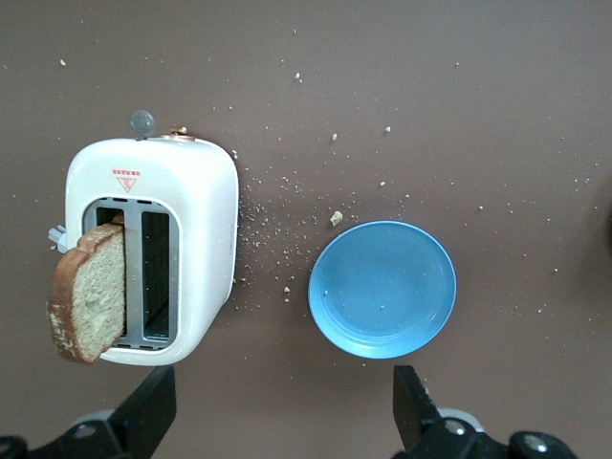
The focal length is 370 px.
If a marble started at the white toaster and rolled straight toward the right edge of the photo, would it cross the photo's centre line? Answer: yes
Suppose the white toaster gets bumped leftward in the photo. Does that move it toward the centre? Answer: no
